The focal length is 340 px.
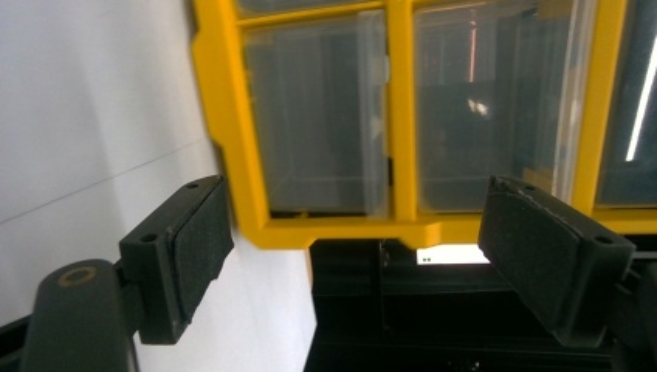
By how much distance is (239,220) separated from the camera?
21.4 cm

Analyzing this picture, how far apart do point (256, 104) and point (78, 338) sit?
0.17 metres

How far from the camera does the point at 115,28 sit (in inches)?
5.39

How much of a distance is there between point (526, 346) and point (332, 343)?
2.028 ft

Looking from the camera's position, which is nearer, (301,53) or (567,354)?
(301,53)

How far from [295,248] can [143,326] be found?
14.8cm

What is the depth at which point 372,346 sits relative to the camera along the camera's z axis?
1115mm

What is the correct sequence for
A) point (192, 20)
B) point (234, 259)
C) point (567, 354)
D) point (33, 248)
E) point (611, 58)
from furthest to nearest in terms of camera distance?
1. point (567, 354)
2. point (234, 259)
3. point (192, 20)
4. point (611, 58)
5. point (33, 248)

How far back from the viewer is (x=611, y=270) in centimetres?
6.7

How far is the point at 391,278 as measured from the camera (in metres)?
1.24

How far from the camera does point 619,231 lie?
17.9cm

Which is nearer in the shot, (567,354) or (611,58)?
(611,58)

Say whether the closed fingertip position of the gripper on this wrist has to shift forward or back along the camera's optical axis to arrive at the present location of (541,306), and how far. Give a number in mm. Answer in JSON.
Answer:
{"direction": "back", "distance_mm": 34}

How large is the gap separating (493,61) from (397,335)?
111.3 centimetres

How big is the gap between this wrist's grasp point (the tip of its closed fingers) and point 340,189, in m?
0.10

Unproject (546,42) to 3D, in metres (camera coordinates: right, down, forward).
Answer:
(0.108, -0.071, 0.165)

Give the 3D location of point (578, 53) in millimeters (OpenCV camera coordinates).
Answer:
(122, -64, 163)

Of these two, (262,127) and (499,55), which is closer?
(499,55)

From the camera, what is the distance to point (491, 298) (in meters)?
1.15

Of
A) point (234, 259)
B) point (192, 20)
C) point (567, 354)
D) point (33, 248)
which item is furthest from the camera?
point (567, 354)

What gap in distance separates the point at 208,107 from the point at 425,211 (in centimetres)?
14.1

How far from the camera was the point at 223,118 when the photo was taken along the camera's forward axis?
0.19 metres

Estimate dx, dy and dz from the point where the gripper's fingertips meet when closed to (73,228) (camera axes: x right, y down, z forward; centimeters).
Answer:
(-9.7, 0.8, 0.3)

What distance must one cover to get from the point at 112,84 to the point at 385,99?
128 millimetres

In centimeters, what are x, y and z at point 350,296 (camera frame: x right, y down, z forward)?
(8.4, 40.2, 121.8)

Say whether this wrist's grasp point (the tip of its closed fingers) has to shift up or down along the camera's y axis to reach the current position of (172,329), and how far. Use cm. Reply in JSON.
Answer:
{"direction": "down", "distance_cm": 2.3}

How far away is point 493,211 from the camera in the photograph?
0.10 meters
